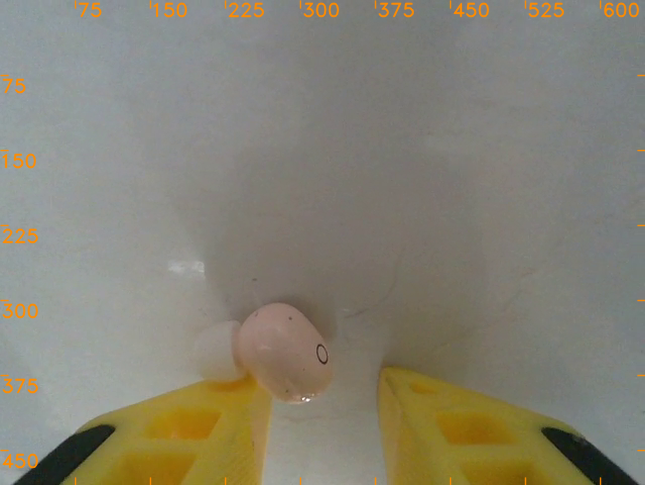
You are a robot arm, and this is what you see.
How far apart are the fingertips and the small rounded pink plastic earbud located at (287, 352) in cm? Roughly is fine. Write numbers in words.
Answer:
two centimetres
